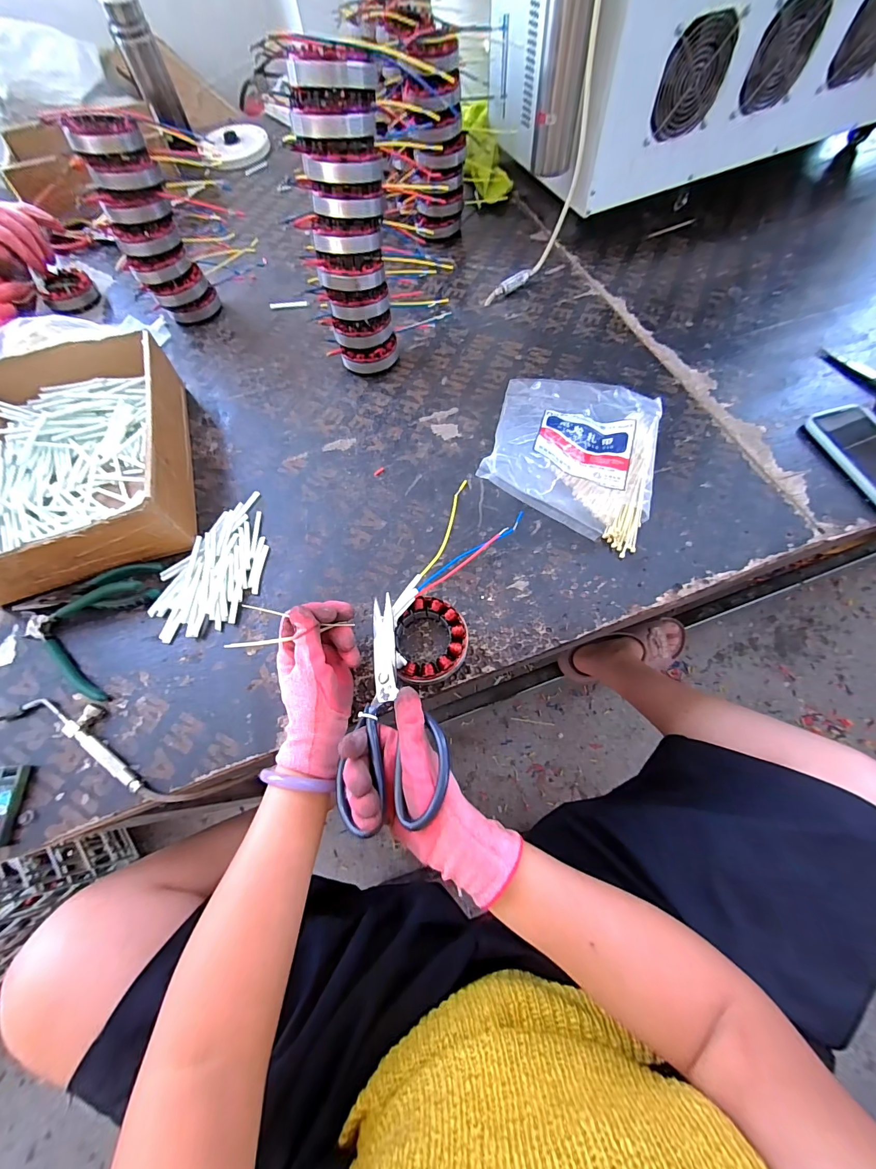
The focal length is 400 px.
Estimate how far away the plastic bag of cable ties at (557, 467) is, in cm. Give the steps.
Opposite edges: (497, 426), (653, 483)
Actual size ≈ 20.5 cm
Size in pixels = √((653 − 497)² + (483 − 426)²) = 166 px
Depth = focal length × actual size / size in pixels = 400 × 20.5 / 166 = 49.4 cm
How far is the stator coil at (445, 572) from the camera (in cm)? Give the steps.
Opposite edges: (466, 485), (396, 656)
Actual size ≈ 20.2 cm
Size in pixels = √((466 − 396)² + (656 − 485)²) = 185 px
Depth = focal length × actual size / size in pixels = 400 × 20.2 / 185 = 43.7 cm
